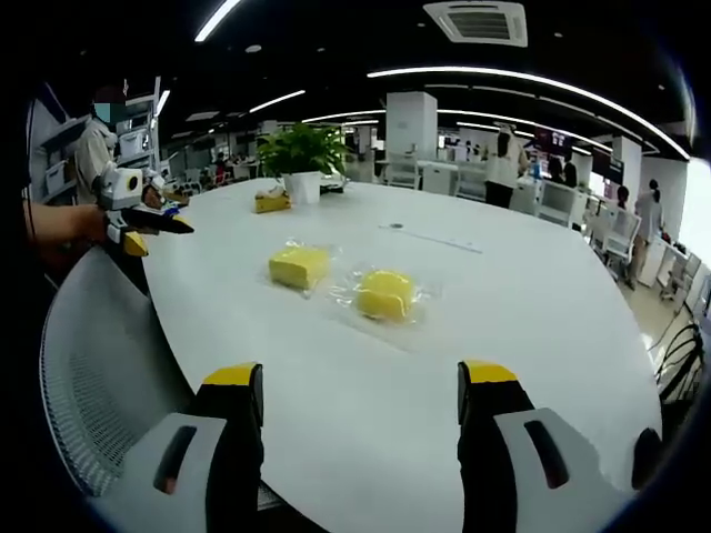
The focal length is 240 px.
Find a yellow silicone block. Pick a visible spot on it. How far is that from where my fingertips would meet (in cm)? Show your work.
Where the fingertips would meet: at (377, 358), depth: about 12.8 cm
Yellow silicone block: at (386, 291), depth: about 31.0 cm
Ahead = object depth - fingertip depth = 31.0 - 12.8 = 18.2 cm
Right of the fingertips: about 2.7 cm
Down from the fingertips: about -1.7 cm
Total distance = sqrt(ahead^2 + right^2 + down^2) = sqrt(18.2^2 + 2.7^2 + (-1.7)^2) = 18.5 cm
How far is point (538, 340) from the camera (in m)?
0.249
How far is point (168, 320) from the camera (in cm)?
28.9
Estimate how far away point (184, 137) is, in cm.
424.8
